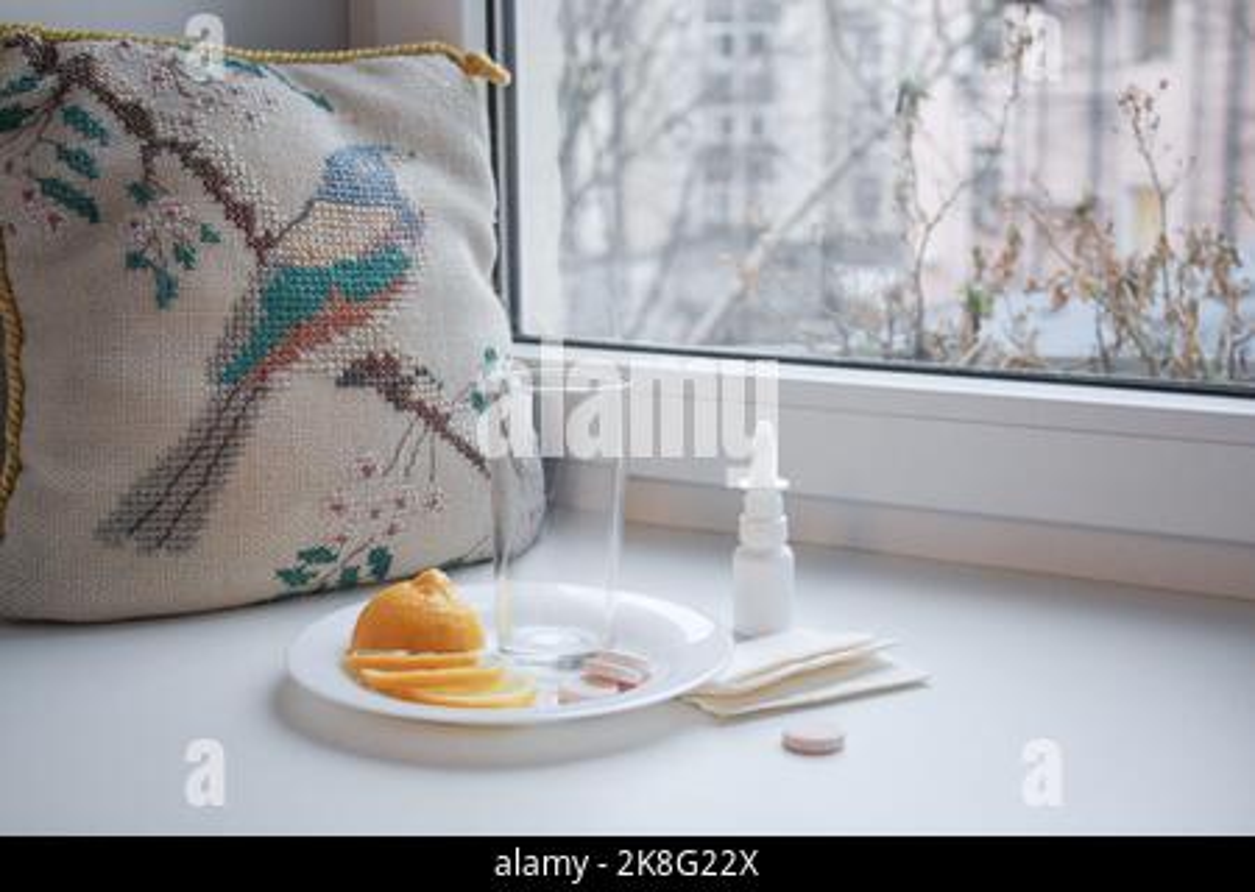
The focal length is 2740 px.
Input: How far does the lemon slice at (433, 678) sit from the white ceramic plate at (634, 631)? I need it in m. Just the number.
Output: 0.12
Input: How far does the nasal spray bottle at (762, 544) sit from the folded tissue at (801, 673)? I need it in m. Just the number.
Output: 0.09
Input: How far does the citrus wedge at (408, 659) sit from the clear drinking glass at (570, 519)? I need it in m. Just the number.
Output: 0.10
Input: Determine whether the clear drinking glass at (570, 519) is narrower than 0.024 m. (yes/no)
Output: no
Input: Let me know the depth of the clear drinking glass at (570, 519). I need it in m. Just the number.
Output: 1.25
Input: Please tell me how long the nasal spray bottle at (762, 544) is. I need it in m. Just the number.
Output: 0.10
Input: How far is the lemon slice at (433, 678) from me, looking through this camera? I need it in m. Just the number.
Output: 1.20
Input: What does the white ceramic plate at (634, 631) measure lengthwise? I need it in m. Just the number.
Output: 0.20
